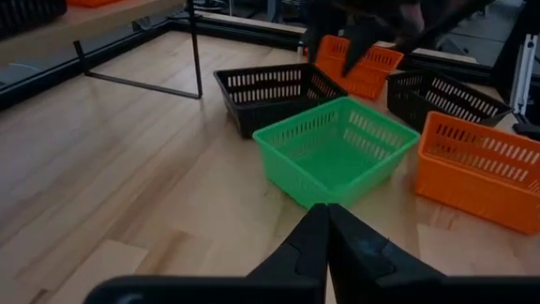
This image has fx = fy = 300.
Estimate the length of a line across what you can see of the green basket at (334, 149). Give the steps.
Physical size ≈ 16.1 cm
Opposite edges: (272, 180), (406, 127)
Apparent size = sqrt((406 - 272)^2 + (180 - 127)^2) = 144 px
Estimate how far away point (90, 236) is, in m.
0.267
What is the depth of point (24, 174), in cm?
31.4
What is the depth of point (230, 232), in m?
0.288
